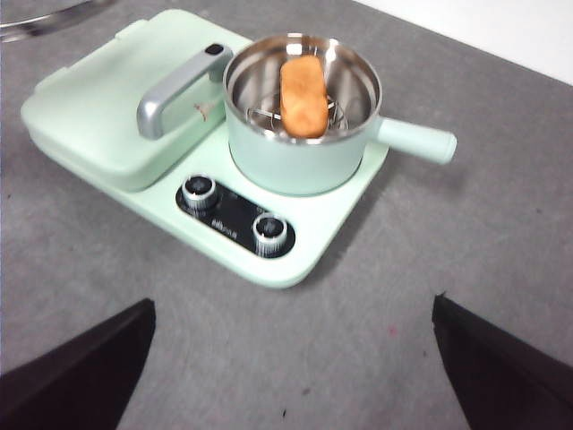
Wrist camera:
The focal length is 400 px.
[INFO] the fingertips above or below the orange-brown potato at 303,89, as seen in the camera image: Below.
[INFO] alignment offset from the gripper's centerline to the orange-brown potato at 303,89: Right 0.9 cm, up 4.2 cm.
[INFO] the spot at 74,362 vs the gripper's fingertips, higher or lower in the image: Lower.
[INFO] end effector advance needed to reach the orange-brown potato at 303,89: 31.3 cm.
